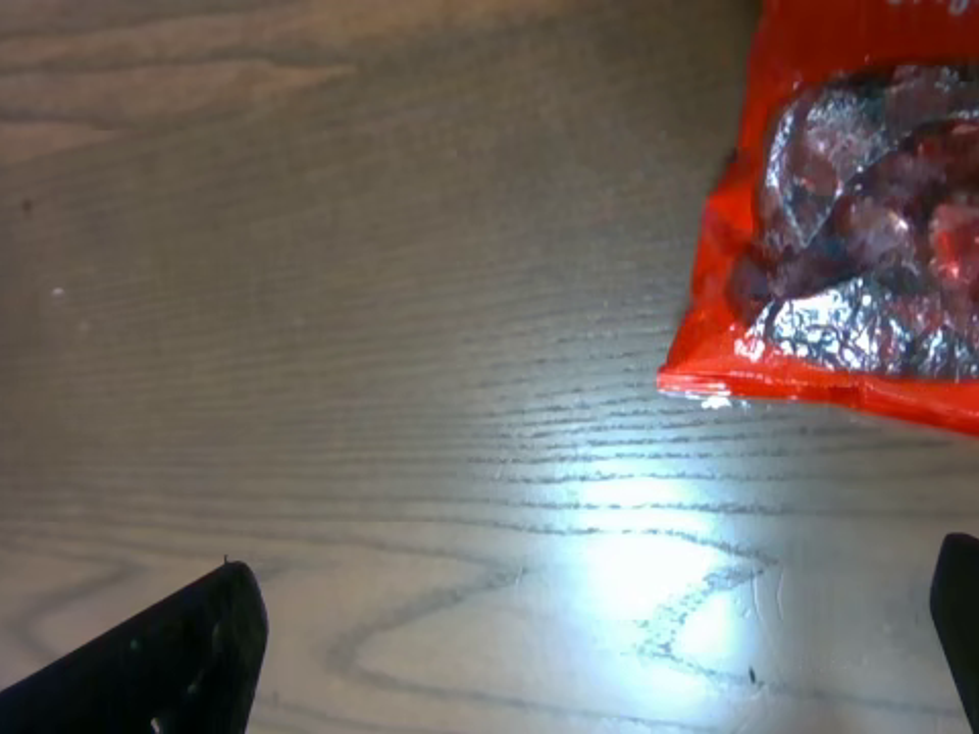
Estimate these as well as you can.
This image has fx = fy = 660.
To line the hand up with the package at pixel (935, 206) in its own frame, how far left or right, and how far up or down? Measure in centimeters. 8.0 centimeters to the right; 4.1 centimeters up
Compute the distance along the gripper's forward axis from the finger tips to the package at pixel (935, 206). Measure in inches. 3.2 inches
